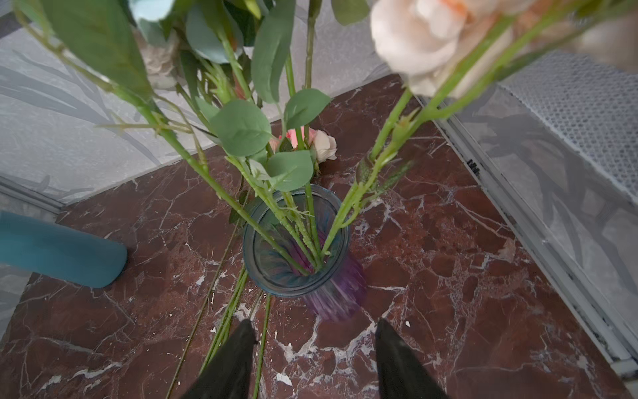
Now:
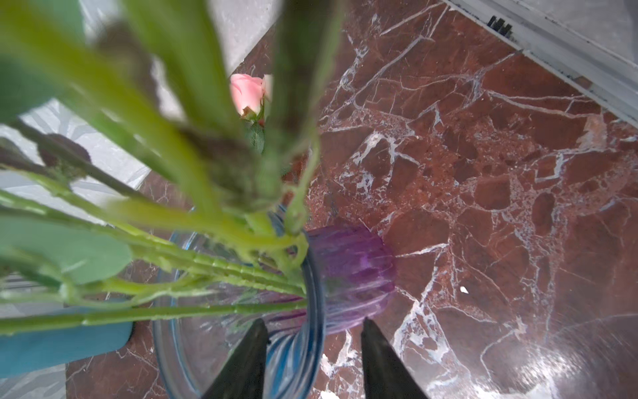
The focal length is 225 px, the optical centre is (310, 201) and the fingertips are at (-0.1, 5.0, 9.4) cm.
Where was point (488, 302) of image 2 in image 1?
[421, 336]
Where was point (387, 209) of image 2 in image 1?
[371, 251]
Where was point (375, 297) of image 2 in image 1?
[346, 307]
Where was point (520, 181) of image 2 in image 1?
[461, 263]
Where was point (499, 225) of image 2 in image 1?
[441, 287]
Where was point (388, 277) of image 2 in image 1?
[358, 298]
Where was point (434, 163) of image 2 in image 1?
[412, 232]
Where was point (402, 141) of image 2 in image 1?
[395, 210]
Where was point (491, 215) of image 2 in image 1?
[438, 279]
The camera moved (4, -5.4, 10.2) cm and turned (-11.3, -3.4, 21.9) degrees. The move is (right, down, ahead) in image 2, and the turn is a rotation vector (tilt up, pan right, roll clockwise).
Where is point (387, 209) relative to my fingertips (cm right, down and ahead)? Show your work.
In image 1: (371, 251)
Lens distortion: small, but non-square pixels can throw off triangulation
Estimated depth ≈ 28.8 cm
Right of the camera = (x - centre x) · depth / focal length = (387 - 310) · 28.8 / 225 = 9.9 cm
Down from the camera = (y - centre y) · depth / focal length = (209 - 201) · 28.8 / 225 = 1.0 cm
Offset = (right, down, depth) - fingertips = (9.9, 1.0, 28.8) - (-0.1, 5.0, 9.4) = (10.0, -4.0, 19.4) cm
Between the fingers? no
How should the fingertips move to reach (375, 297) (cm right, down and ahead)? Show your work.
In image 1: (346, 307)
Lens distortion: small
Without the rotation = (346, 307) rotated by (11.3, 3.4, -21.9) degrees = (384, 237)
Disparity in y = 237 - 297 = -60 px
Pixels from centre = 237 - 201 = 36 px
Depth = (focal length · move down - pixels from centre · move ahead) / disparity = (225 · (-5.4) - 36 · 10.2) / (-60) = (-1215 - 367.2) / (-60) = -1582.2 / (-60) = 26.4 cm
Right of the camera ≈ 7.7 cm
Down from the camera ≈ 10.6 cm
Offset = (right, down, depth) - fingertips = (7.7, 10.6, 26.4) - (-0.1, 5.0, 9.4) = (7.8, 5.6, 17.0) cm
Between the fingers? no
